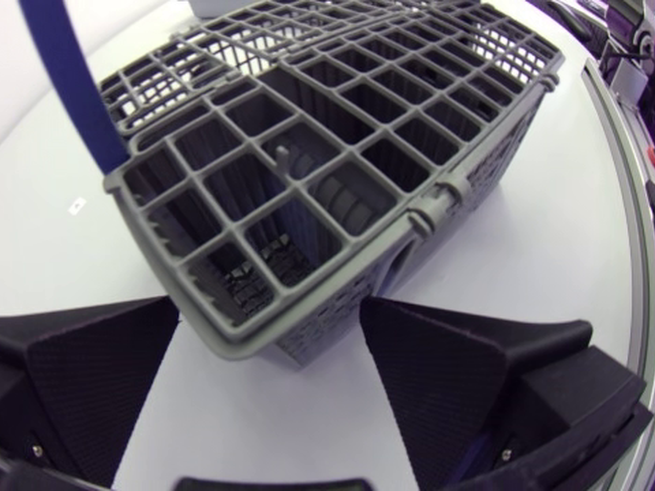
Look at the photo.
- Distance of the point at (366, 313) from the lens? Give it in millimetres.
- 108 millimetres
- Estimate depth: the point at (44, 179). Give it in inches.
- 9.3 inches
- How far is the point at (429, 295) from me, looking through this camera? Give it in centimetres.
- 18.2 centimetres
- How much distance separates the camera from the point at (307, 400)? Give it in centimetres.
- 15.5 centimetres
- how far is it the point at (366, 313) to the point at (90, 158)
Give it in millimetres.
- 313 millimetres
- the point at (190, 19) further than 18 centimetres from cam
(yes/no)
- yes
